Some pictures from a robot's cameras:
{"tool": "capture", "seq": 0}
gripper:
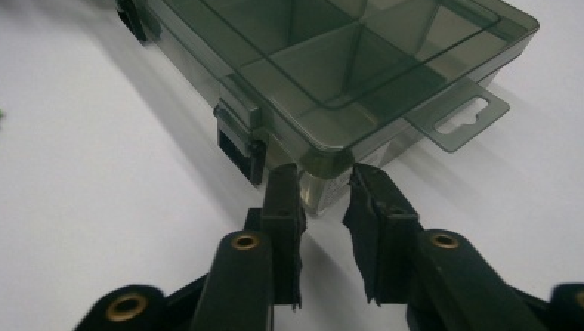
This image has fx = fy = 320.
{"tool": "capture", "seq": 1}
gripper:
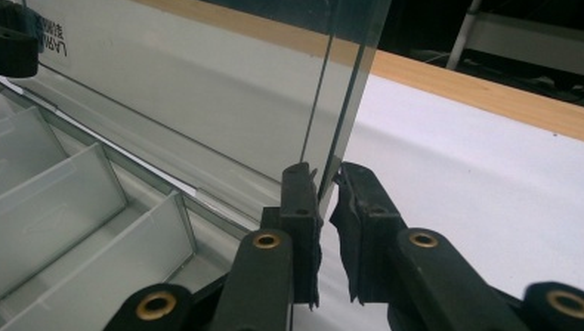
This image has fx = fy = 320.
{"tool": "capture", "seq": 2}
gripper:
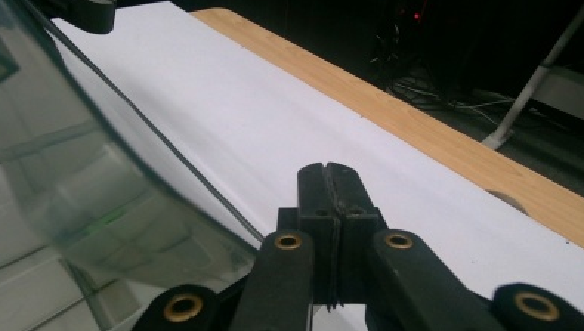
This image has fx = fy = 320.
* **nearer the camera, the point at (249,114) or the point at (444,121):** The point at (249,114)
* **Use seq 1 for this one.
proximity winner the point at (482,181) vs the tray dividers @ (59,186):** The tray dividers @ (59,186)
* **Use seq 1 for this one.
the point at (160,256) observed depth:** 12.3cm
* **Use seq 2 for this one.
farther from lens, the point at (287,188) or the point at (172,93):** The point at (172,93)
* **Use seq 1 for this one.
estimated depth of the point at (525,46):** 129.1cm
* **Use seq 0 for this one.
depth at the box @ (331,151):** 8.8cm
